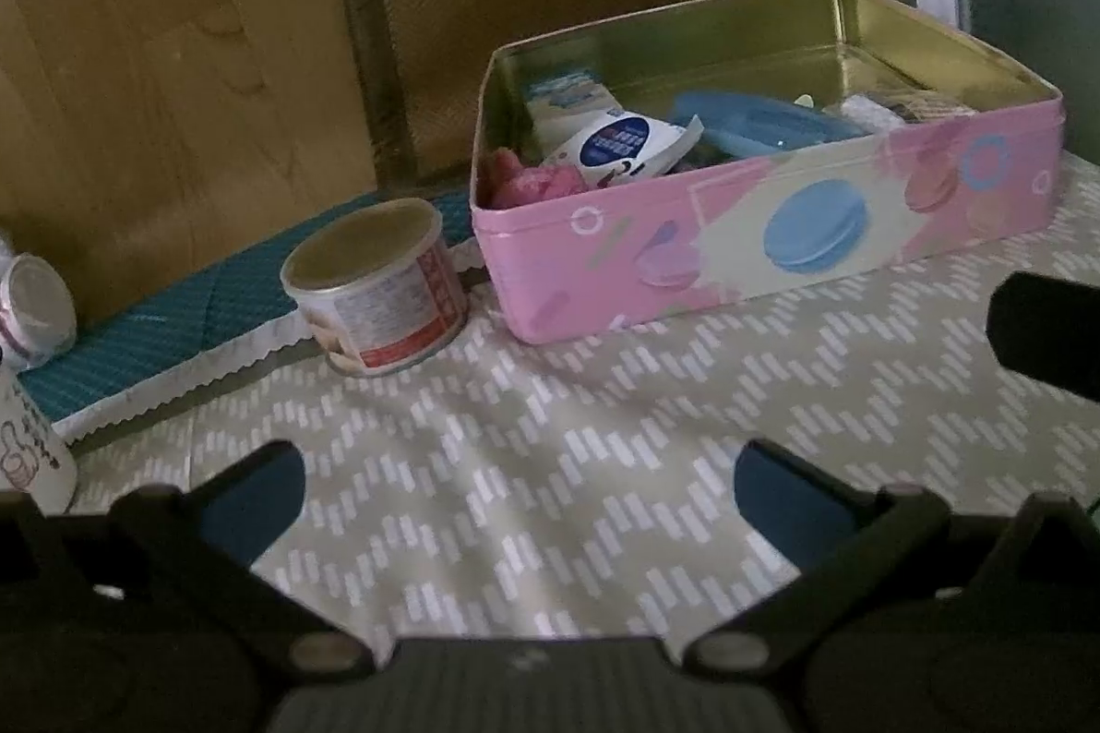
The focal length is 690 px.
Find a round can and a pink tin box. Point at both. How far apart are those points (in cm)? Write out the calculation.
Round can: pixel (378, 284), depth ≈ 30.2 cm
Pink tin box: pixel (780, 243), depth ≈ 28.0 cm
Offset across the image ≈ 17.6 cm
Depth offset = 30.2 - 28.0 = 2.2 cm
Straight-line distance = √(offset across the image² + depth offset²) = √(17.6² + 2.2²) = 17.7 cm
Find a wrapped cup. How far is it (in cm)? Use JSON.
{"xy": [9, 307], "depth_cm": 41.9}
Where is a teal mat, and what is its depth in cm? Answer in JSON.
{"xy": [189, 317], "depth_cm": 44.3}
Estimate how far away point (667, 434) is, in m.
0.238
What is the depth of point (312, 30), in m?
0.534
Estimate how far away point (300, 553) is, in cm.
23.8
